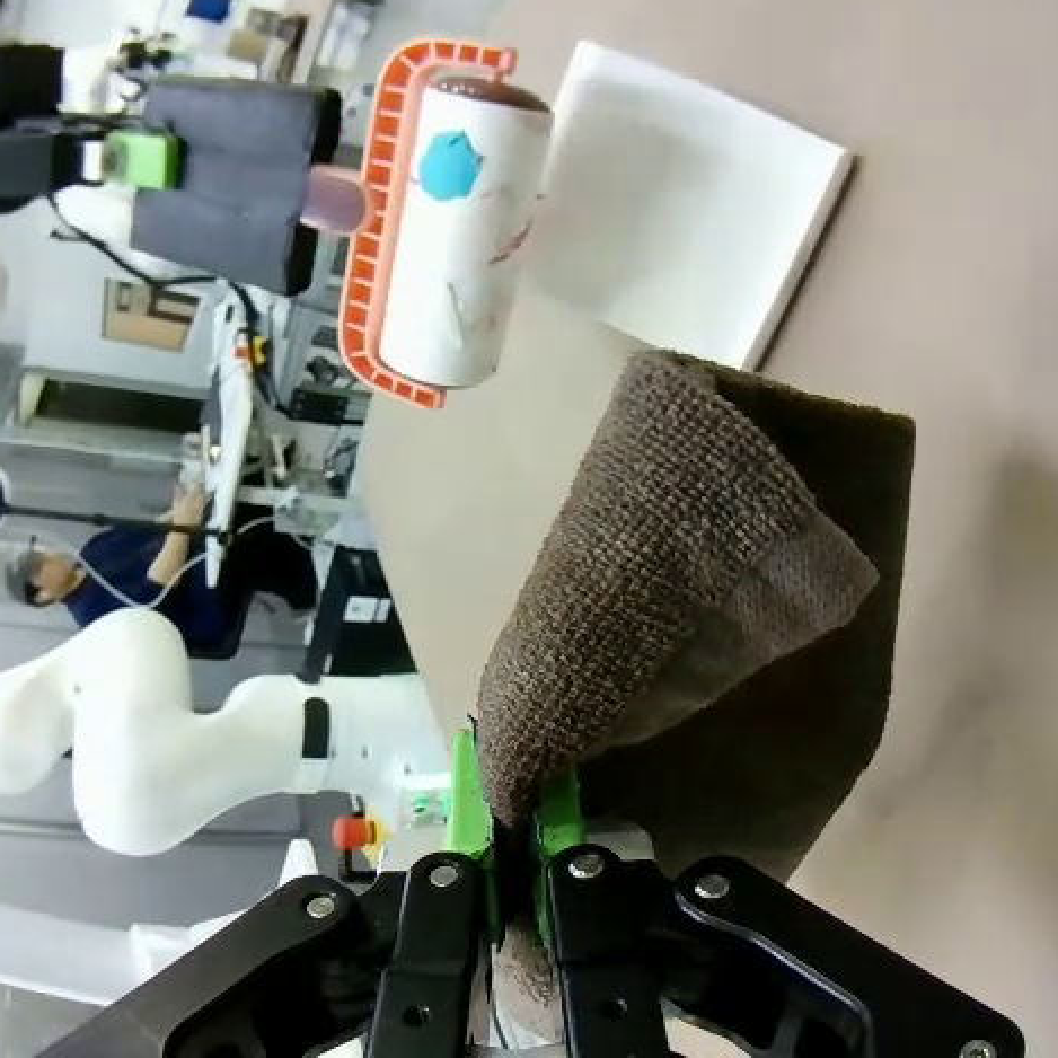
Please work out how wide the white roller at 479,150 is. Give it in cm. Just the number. 4.2
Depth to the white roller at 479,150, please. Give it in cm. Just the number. 24.5
